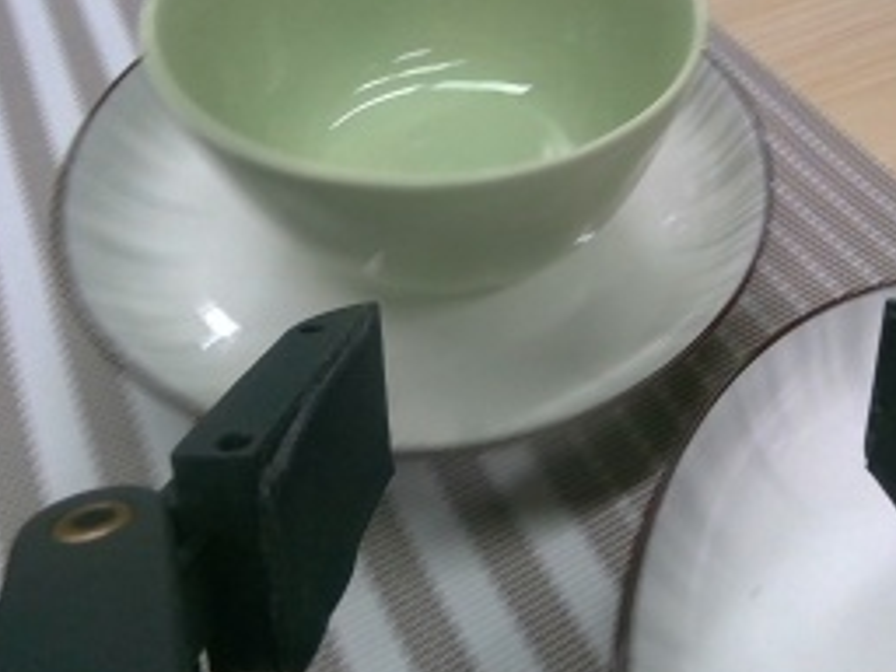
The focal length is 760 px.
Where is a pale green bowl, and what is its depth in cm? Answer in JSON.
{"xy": [425, 43], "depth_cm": 22.4}
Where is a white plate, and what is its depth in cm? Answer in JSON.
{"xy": [799, 621], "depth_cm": 15.4}
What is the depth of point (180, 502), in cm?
6.6
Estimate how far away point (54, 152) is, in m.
0.240
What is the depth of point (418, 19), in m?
0.220
